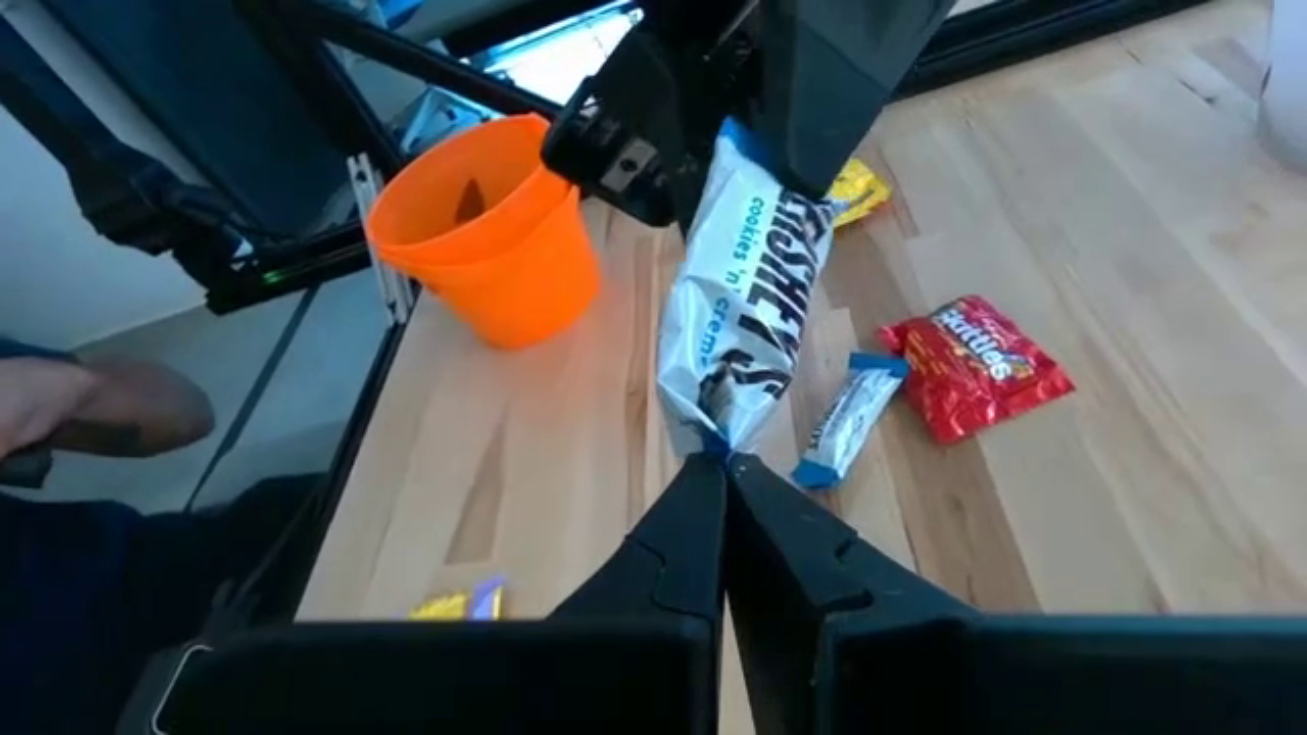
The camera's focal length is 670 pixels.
**which way should the red packet @ x=983, y=376 move sideways to be horizontally centered in the image? one word please.**
left

**Is the red packet @ x=983, y=376 thinner than 4 cm in width? (Y/N)**
N

**From what you can see on screen, is the red packet @ x=983, y=376 up or down from the yellow candy packet @ x=860, y=192?**
down

**Please say which way the yellow candy packet @ x=860, y=192 must be moved horizontally for it to be centred in this photo.**
left

